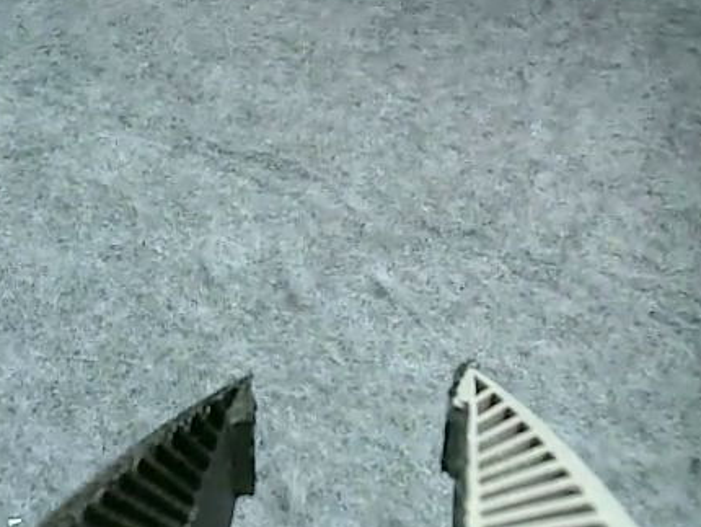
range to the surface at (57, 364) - 19.8 cm
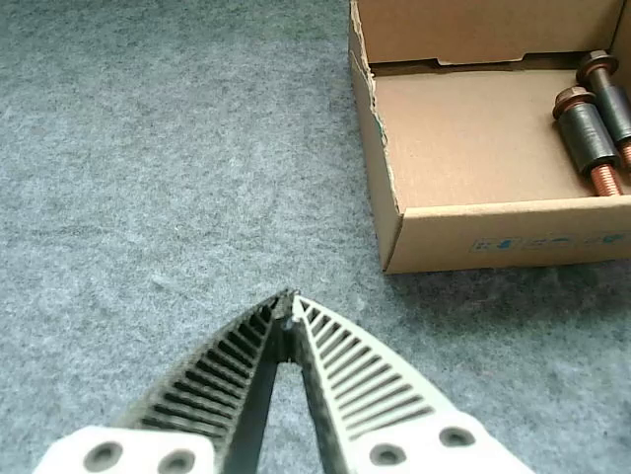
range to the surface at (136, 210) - 22.2 cm
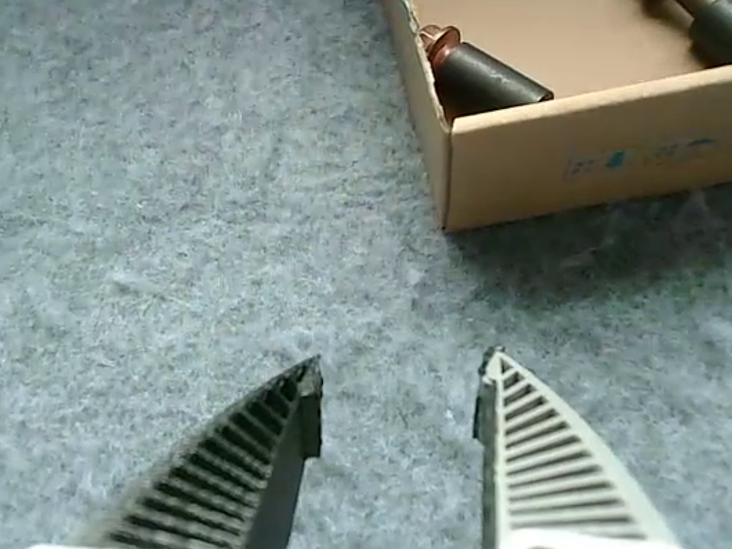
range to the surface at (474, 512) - 15.8 cm
